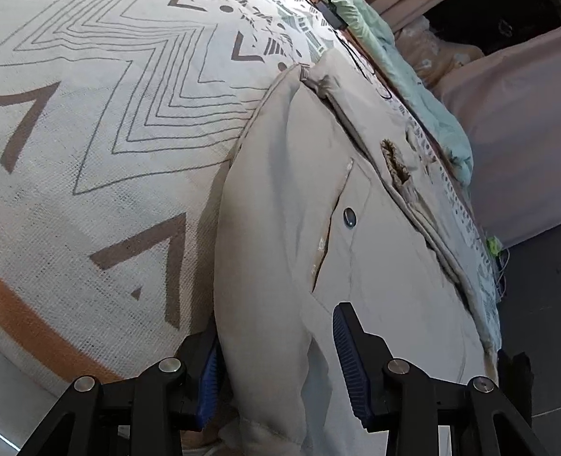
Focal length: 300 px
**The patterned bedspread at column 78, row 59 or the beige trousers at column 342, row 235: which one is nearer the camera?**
patterned bedspread

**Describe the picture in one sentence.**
A beige garment with a dark button lies on a patterned cloth, with black gripper fingers at its near edge and other fabrics in the background.

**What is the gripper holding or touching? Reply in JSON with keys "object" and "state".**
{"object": "beige garment", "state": "fingers on either side of its edge, firm grip not clear"}

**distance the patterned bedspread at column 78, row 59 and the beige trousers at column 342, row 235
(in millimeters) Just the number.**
186

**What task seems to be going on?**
The gripper seems to be handling a garment, perhaps to fold it or pick it up.

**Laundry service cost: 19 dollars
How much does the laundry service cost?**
19 dollars

